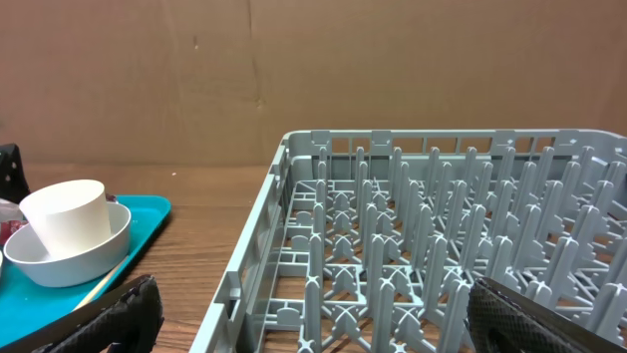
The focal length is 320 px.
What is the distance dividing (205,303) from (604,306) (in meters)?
0.338

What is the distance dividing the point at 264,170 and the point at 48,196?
340 mm

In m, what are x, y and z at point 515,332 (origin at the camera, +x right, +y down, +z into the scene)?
(0.047, 0.036, 0.074)

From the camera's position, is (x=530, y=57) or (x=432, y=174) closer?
(x=432, y=174)

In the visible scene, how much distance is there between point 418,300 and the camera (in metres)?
0.306

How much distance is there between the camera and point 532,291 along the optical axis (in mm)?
225

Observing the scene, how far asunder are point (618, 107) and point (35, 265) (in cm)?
87.1

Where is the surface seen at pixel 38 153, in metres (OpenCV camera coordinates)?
(-0.582, -0.050, 0.677)

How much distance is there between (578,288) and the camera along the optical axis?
322 millimetres

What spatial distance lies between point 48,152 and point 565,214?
93.4 centimetres

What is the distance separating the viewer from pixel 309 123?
60.7cm

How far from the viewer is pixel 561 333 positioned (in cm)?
6.2

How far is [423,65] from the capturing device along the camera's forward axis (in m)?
0.548

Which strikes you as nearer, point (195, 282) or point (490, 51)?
point (195, 282)

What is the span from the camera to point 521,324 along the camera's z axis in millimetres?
71

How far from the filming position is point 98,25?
551 millimetres

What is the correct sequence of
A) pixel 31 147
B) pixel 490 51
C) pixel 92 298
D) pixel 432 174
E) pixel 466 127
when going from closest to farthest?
pixel 92 298 < pixel 432 174 < pixel 490 51 < pixel 466 127 < pixel 31 147
